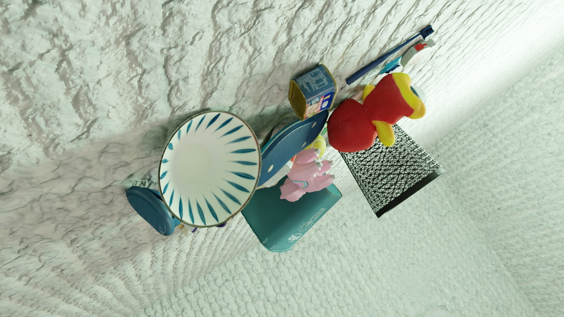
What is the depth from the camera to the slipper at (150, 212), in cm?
71.8
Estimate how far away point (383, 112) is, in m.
0.808
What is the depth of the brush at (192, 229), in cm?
94.7
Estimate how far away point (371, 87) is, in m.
0.941
